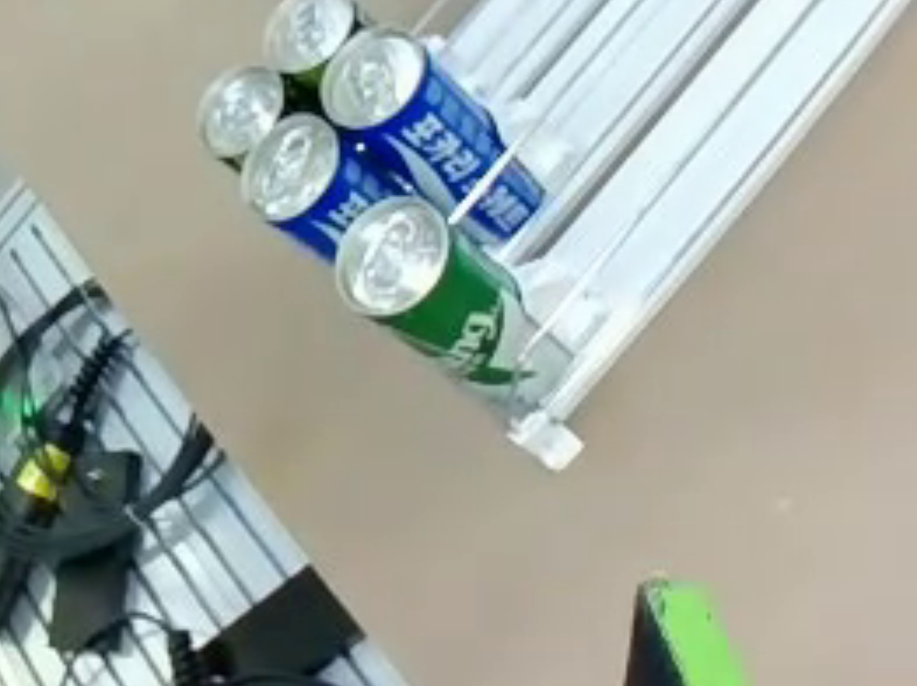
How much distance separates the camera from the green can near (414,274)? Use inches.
20 in from the camera.

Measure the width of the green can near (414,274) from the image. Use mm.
It measures about 46 mm.

